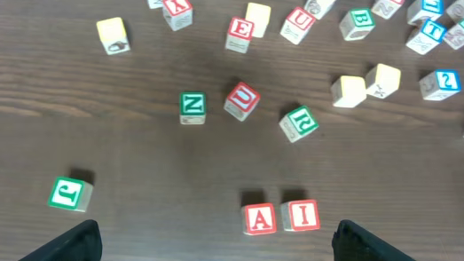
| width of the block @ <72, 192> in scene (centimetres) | 3.7 |
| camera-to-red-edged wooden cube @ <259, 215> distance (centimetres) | 30.3 |
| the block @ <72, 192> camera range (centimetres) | 29.3 |
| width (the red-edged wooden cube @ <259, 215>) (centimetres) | 3.4 |
